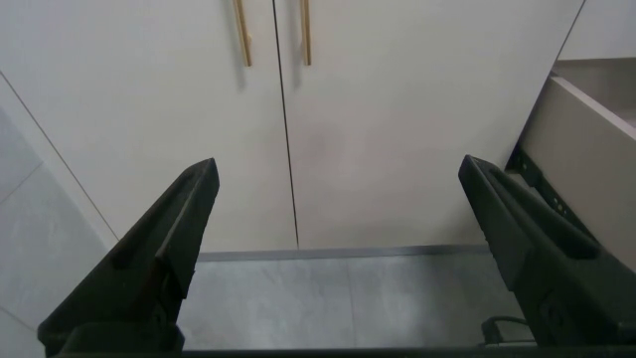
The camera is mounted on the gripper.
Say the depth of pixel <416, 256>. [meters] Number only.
0.878
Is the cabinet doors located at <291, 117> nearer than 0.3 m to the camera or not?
No
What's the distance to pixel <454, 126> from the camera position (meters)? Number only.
0.547
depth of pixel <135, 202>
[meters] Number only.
0.622
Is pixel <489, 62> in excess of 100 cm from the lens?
No
